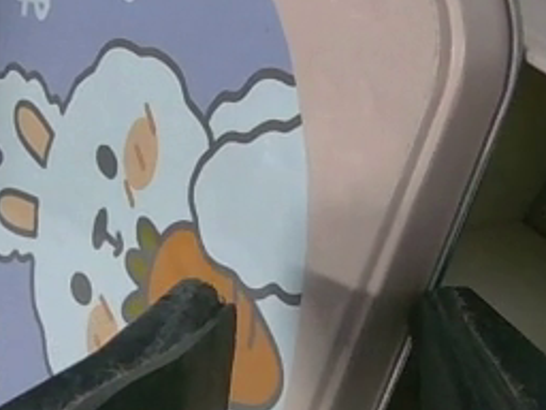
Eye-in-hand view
Of the pair the spot at (335, 50) and the spot at (478, 366), the one farther out is the spot at (335, 50).
Taking depth into account, the spot at (65, 329) and the spot at (62, 101) are 5.1 cm apart.
The actual distance between the spot at (335, 50) and the spot at (372, 400) is close to 5.4 cm.
